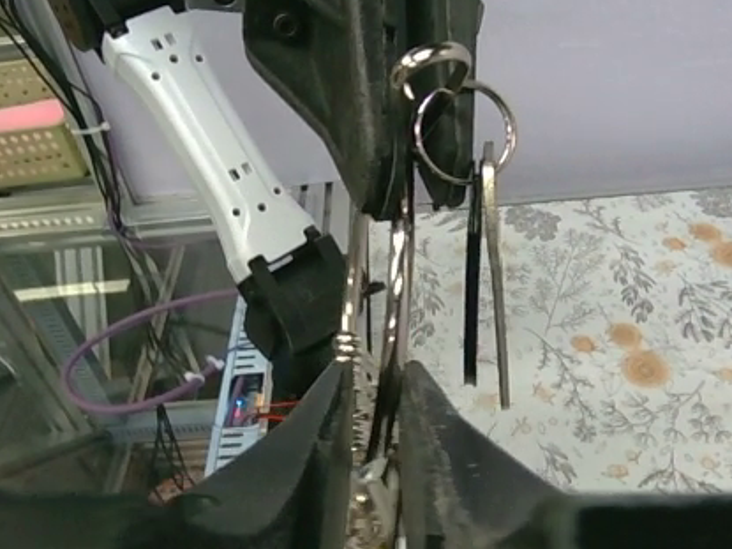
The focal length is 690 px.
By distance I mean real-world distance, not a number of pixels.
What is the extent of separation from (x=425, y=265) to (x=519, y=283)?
0.097m

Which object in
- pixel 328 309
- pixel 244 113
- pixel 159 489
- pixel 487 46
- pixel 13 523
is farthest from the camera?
pixel 244 113

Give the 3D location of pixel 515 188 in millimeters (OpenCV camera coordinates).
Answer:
(183, -105, 844)

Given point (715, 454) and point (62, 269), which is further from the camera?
point (62, 269)

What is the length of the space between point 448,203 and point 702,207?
69.8 cm

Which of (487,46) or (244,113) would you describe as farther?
(244,113)

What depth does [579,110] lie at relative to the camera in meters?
0.773

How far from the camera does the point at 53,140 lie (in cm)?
84.1

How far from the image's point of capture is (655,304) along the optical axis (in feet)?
2.068

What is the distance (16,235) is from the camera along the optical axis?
2.711ft

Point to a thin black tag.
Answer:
(475, 272)

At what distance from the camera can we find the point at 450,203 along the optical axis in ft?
0.398

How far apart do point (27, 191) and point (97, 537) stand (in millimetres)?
965

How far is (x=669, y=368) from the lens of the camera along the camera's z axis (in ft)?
1.884

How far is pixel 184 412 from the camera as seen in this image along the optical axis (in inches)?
23.55

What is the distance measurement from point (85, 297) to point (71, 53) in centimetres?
25.0

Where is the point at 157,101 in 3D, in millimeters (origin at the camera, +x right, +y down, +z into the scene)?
(-143, -119, 480)

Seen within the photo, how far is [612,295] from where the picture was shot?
644 millimetres
